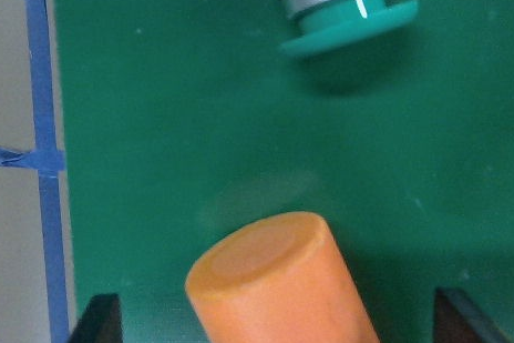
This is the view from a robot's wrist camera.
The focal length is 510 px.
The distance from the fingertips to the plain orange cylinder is 0.032 m.
